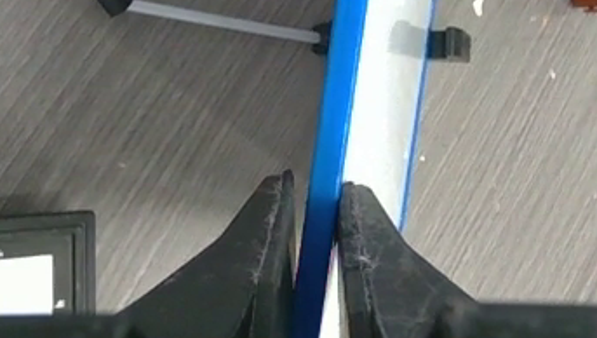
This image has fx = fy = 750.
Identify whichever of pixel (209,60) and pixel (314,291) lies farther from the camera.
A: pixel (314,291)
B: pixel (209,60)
B
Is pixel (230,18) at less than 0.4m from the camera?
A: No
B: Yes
B
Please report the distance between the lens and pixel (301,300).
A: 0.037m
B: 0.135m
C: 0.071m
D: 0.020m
B
